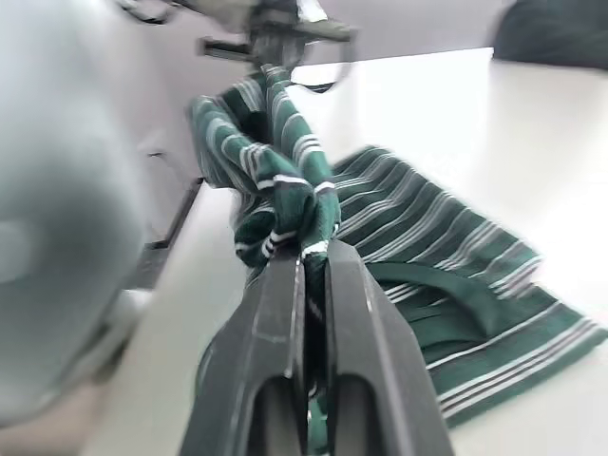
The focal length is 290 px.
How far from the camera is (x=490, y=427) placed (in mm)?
132

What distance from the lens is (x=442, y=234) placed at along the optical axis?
0.22 metres

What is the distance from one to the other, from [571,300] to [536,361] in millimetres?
51

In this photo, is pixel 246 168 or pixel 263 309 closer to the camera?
pixel 263 309

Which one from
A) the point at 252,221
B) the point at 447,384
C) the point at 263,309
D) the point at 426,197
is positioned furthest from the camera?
the point at 426,197

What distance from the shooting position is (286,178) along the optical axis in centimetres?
8.5

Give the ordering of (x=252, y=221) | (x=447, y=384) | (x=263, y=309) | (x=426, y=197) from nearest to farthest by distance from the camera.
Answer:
(x=263, y=309) < (x=252, y=221) < (x=447, y=384) < (x=426, y=197)

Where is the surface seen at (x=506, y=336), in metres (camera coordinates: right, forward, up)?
(0.110, 0.160, -0.053)

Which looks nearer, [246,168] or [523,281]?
[246,168]

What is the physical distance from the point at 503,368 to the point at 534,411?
0.02m

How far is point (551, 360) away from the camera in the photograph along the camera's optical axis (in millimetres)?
148

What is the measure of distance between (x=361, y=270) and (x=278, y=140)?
0.07m

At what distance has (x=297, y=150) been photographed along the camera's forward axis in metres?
0.10

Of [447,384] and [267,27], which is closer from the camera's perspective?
[447,384]

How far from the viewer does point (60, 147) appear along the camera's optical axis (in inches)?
6.30

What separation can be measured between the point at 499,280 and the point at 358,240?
9.5cm

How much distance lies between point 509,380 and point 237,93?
201 millimetres

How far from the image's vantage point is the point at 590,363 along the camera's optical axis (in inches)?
5.69

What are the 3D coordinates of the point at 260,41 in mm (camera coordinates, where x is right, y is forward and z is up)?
(-42, 255, 176)

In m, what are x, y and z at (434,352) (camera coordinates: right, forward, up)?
(0.069, 0.158, -0.061)

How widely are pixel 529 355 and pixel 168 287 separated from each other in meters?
0.24

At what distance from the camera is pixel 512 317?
0.547 feet

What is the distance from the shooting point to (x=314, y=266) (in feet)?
0.24
